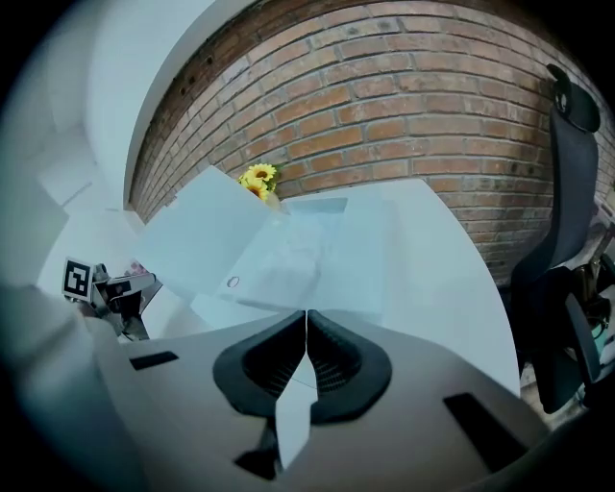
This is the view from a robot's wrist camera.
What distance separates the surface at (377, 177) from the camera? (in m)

0.397 m

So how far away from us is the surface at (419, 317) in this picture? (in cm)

12.6 cm

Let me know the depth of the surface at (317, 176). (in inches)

18.0 in

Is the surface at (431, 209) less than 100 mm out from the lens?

no

